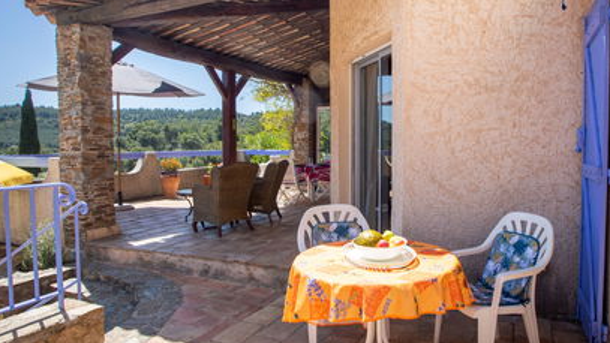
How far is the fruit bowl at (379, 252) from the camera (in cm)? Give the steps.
Opposite edges: (346, 250), (405, 252)
Real span ≈ 30.1 cm
Apparent span = √((405 - 346)² + (252 - 250)²) = 59 px
Focal length ≈ 400 px
Distance = focal length × real span / apparent span = 400 × 30.1 / 59 = 204.1 cm
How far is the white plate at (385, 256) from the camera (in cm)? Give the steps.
Opposite edges: (345, 255), (416, 257)
Real span ≈ 36.9 cm
Apparent span = √((416 - 345)² + (257 - 255)²) = 71 px
Distance = focal length × real span / apparent span = 400 × 36.9 / 71 = 207.9 cm
